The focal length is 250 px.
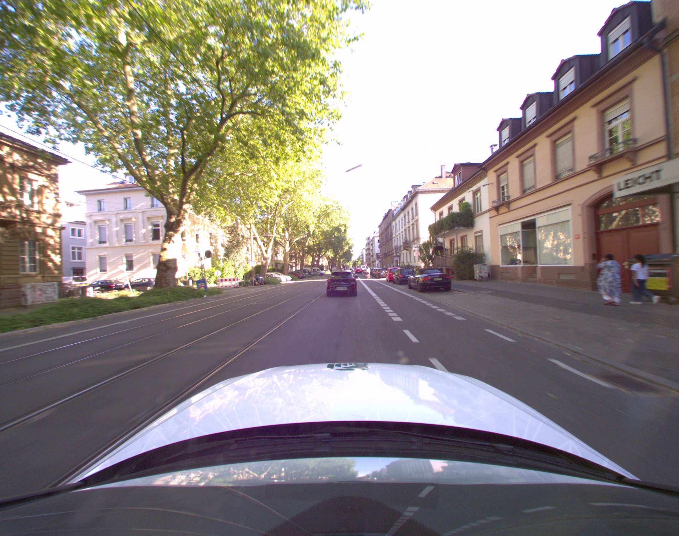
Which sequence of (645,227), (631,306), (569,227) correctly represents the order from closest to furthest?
(631,306) < (645,227) < (569,227)

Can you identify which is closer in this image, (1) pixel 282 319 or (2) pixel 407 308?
(1) pixel 282 319

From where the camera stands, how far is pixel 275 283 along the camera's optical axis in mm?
31477

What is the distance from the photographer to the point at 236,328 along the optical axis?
6751 mm

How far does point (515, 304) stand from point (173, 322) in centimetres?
1154

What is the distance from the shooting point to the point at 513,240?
1611 cm

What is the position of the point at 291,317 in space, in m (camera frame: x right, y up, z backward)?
(-1.68, -1.61, -8.15)

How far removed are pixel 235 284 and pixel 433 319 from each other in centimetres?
2475

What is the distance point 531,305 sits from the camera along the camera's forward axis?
8347 millimetres

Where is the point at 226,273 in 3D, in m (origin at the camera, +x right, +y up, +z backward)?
(-16.78, -1.05, -36.17)

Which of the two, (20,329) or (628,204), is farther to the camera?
(628,204)

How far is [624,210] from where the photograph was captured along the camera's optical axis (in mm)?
9660

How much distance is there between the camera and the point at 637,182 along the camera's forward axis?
24.1 ft

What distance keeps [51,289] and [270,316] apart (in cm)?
1649

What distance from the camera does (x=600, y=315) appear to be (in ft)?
20.8

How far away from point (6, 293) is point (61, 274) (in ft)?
19.2

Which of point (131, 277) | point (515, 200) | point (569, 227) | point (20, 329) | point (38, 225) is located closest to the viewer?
point (20, 329)

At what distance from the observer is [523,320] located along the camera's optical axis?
662 centimetres

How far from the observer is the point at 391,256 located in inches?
2472

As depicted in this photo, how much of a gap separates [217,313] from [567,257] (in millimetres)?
15893

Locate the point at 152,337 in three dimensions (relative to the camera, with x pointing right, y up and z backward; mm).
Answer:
(-4795, -1757, -6348)

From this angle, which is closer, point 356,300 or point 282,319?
point 282,319

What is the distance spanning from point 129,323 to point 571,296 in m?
15.7
